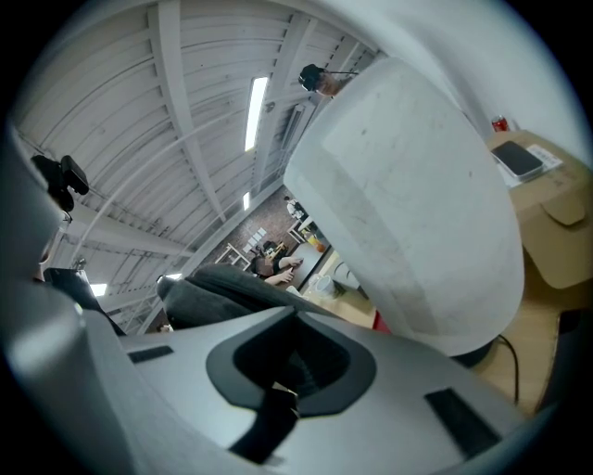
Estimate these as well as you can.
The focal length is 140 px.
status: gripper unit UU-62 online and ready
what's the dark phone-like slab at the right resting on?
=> white paper on a cardboard box
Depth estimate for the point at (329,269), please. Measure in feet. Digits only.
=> 2.1
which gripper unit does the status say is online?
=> unit UU-62
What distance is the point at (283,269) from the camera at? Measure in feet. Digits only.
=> 5.2
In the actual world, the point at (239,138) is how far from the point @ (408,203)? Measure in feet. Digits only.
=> 11.0
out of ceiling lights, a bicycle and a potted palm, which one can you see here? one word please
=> lights
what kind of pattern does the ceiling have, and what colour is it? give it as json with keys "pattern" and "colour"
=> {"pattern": "ridged lines", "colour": "white"}
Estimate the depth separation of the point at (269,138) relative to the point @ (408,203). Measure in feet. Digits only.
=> 8.8
